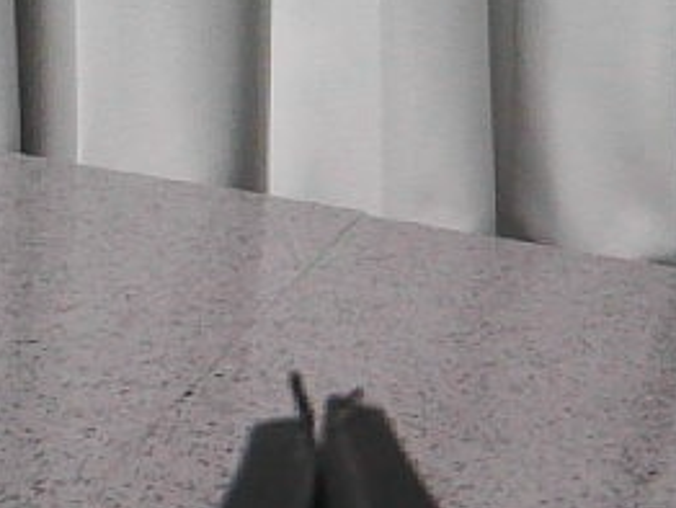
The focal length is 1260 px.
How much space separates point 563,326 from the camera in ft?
1.814

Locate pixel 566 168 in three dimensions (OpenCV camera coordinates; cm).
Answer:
(12.3, -4.6, 68.0)

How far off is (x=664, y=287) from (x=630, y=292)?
2.1 centimetres

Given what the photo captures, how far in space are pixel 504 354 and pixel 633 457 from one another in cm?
8.6

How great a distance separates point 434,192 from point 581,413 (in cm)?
22.1

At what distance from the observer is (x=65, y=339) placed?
503 millimetres

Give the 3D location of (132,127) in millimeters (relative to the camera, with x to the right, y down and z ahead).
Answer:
(-118, -73, 721)

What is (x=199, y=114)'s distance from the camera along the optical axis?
2.338ft

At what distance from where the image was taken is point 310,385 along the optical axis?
48.0 centimetres

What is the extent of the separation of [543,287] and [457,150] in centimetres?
10.6

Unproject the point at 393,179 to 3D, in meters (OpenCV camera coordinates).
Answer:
(0.030, -0.040, 0.676)

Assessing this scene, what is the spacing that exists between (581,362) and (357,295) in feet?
0.348

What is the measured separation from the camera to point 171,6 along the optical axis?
694 mm

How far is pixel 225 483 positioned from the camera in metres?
0.410

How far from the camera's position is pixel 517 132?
681 mm

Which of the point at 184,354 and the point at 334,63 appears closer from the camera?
the point at 184,354

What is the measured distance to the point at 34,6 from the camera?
0.736 m

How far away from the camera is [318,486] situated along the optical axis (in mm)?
98

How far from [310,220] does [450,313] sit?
125mm
